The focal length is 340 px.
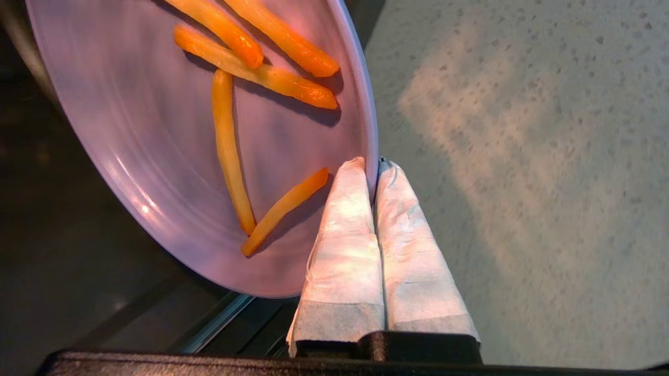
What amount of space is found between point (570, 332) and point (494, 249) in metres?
0.073

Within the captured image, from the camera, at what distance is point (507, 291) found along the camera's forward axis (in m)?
0.222

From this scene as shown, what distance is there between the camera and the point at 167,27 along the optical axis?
0.186m

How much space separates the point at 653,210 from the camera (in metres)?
0.161

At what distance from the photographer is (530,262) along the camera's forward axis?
20.5 centimetres

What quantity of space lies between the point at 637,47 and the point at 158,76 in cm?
24.1

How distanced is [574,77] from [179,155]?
0.229m

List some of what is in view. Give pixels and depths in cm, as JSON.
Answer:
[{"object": "pale counter", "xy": [523, 157], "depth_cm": 17.9}, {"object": "plate", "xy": [172, 157], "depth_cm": 22.6}]

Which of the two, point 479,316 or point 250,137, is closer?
point 250,137

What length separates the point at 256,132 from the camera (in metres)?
0.192

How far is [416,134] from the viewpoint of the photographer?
0.203m

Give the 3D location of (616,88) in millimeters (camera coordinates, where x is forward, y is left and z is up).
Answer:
(146, -123, 44)

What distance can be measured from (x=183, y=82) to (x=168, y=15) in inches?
1.43

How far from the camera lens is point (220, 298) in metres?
0.278

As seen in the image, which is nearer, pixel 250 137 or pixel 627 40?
pixel 627 40

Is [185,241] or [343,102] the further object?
[185,241]

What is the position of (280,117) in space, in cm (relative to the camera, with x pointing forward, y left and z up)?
(17.8, 2.9, 3.8)

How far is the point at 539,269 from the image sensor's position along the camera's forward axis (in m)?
0.204
